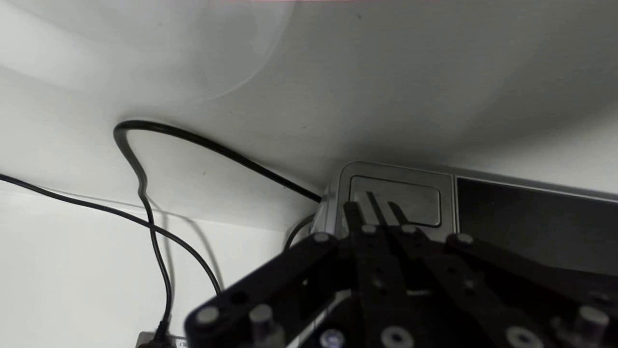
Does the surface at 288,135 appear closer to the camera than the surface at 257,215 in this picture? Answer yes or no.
yes
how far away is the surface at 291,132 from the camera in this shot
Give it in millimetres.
Relative to the camera, the surface at 291,132 sits at a depth of 228 mm.
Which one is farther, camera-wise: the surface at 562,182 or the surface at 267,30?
Measured from the camera, the farther of the surface at 562,182 and the surface at 267,30 is the surface at 562,182.
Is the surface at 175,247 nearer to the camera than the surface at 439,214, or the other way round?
Between the surface at 439,214 and the surface at 175,247, the one more in the foreground is the surface at 439,214.
